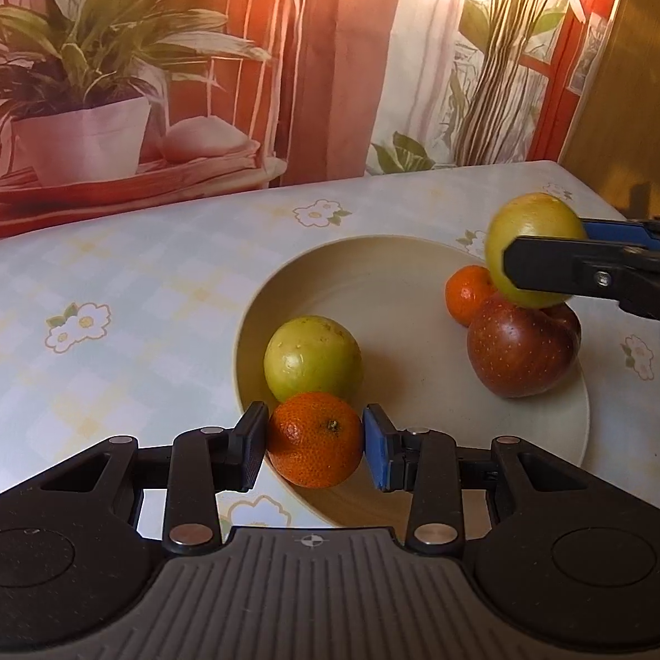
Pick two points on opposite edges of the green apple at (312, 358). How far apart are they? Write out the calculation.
Physical size ≈ 4.4 cm
Opposite edges: (264, 359), (361, 357)
Size in the image = √((361 - 264)² + (359 - 357)²) = 97 px
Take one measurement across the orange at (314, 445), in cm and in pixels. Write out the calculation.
Physical size ≈ 3.3 cm
Opposite edges: (314, 392), (314, 488)
Size in the image = 488 - 392 = 96 px
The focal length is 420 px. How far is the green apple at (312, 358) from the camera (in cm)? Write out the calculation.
Depth = focal length · physical size / size in the image = 420 · 4.4 / 97 = 19.1 cm
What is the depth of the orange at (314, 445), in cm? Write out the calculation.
Depth = focal length · physical size / size in the image = 420 · 3.3 / 96 = 14.4 cm
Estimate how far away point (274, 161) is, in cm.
44.3
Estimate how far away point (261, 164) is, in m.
0.44
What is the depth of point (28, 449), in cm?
17.0
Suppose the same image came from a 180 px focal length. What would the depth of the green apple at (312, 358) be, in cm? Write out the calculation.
Depth = focal length · physical size / size in the image = 180 · 4.4 / 97 = 8.2 cm
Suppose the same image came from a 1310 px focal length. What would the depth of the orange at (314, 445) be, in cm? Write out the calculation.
Depth = focal length · physical size / size in the image = 1310 · 3.3 / 96 = 45.0 cm
